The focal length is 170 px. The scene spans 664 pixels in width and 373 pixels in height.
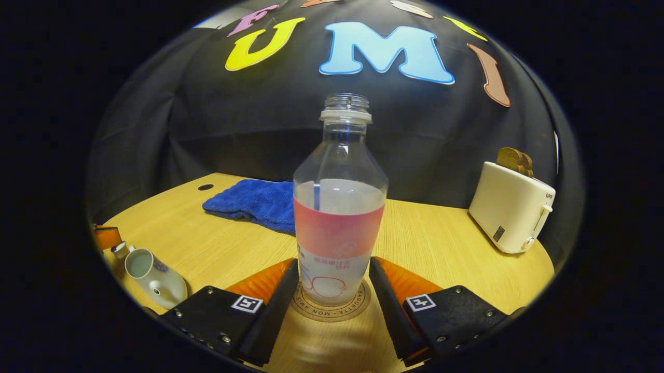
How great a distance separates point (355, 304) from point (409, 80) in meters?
0.490

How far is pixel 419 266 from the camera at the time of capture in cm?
18.6

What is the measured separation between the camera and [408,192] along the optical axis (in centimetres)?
40.6

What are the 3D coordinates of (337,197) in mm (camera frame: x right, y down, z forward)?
(2, 4, 80)

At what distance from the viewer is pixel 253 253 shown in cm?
19.9

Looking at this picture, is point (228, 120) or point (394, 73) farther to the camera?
point (228, 120)

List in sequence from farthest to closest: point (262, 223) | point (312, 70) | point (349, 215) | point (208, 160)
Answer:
1. point (208, 160)
2. point (312, 70)
3. point (262, 223)
4. point (349, 215)

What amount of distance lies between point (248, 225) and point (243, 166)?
35.3 cm

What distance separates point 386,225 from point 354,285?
0.206m

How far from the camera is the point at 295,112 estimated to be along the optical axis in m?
0.395

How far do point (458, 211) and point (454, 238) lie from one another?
0.162m

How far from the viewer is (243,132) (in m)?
0.464

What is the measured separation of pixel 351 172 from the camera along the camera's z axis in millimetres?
84

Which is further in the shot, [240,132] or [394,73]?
[240,132]

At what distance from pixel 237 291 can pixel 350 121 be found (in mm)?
141

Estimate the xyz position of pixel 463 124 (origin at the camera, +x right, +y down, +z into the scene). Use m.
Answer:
(0.328, -0.192, 0.282)

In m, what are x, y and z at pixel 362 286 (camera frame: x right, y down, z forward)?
(0.032, 0.120, 0.152)

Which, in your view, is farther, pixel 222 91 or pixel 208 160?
pixel 208 160

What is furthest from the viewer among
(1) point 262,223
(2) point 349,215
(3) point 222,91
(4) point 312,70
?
(3) point 222,91

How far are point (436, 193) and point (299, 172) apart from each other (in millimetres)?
415

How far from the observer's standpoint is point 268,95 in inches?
15.18

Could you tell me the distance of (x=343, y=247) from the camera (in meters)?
0.090

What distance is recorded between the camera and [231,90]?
1.303ft
